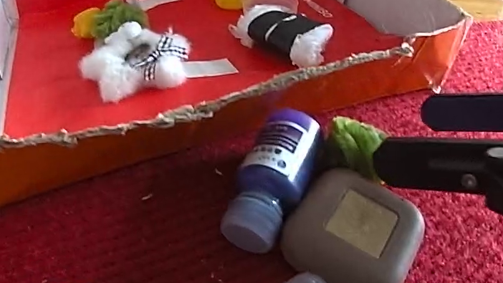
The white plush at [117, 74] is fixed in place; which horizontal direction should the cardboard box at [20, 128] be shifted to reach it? right
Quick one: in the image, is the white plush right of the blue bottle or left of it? left
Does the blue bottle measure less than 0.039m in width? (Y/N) Y
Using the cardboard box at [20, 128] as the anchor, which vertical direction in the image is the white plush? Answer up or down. up
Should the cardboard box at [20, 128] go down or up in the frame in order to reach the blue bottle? down
